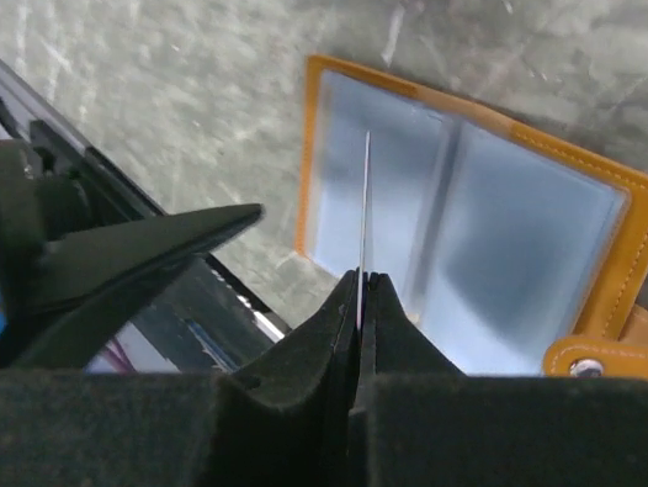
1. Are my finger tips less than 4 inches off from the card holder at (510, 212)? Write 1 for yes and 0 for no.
1
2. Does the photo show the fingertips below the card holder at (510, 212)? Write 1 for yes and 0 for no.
1
